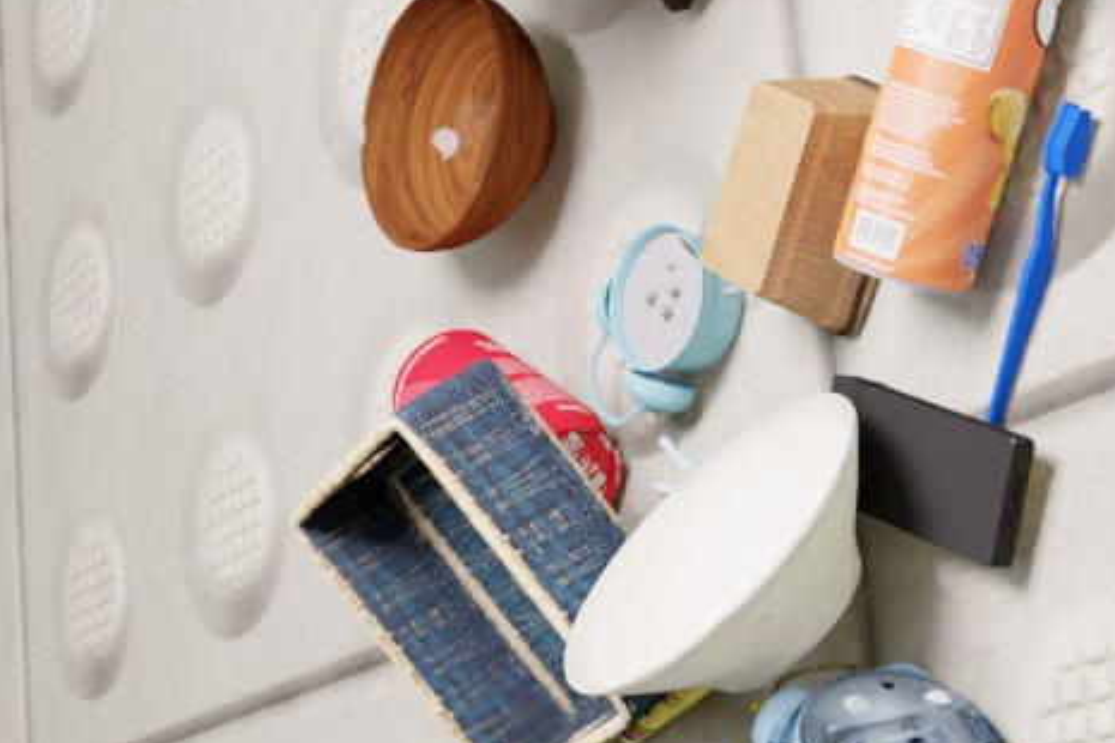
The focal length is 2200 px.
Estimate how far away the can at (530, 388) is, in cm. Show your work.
Opposite edges: (397, 368), (625, 470)
Real size ~ 13.4 cm
Apparent size = sqrt((625 - 397)**2 + (470 - 368)**2) = 250 px
Depth = focal length * real size / apparent size = 2200 * 13.4 / 250 = 117.9 cm
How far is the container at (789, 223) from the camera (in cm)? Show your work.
Opposite edges: (835, 77), (837, 335)
Real size ~ 11.8 cm
Apparent size = sqrt((837 - 835)**2 + (335 - 77)**2) = 258 px
Depth = focal length * real size / apparent size = 2200 * 11.8 / 258 = 100.6 cm
